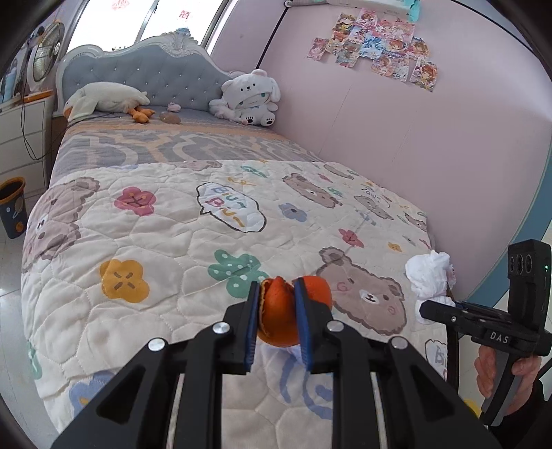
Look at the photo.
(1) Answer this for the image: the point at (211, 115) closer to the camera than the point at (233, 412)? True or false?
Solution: False.
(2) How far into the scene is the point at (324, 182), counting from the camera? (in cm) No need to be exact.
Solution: Depth: 97 centimetres.
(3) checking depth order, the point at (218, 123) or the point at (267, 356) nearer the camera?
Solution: The point at (267, 356) is nearer.
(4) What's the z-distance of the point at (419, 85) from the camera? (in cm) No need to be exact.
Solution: It's about 105 centimetres away.
